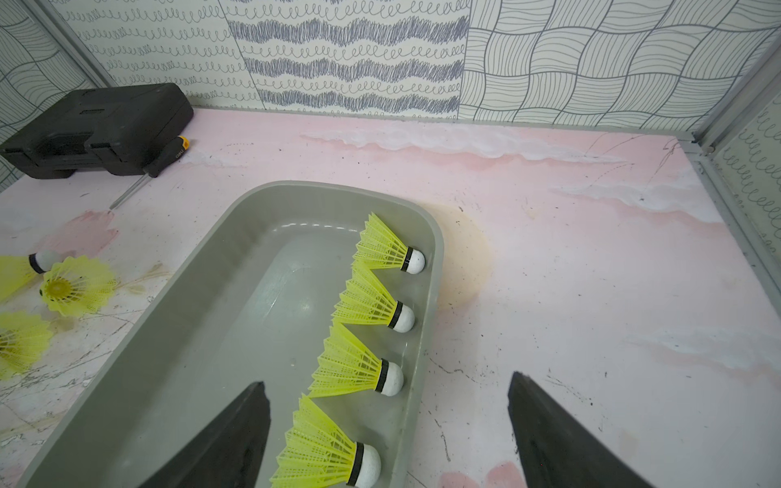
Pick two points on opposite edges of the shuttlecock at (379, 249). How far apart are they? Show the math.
True size ≈ 6.7 cm
Edges: (360, 233), (407, 272)
Size in pixels = sqrt((407 - 360)^2 + (272 - 233)^2) = 61 px
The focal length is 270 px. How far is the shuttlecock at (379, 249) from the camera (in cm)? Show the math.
Depth = focal length * true size / size in pixels = 270 * 6.7 / 61 = 29.7 cm
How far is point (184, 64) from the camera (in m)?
0.56
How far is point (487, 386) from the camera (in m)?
0.25
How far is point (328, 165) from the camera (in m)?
0.45
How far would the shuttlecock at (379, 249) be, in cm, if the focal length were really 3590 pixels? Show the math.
Depth = focal length * true size / size in pixels = 3590 * 6.7 / 61 = 394.3 cm
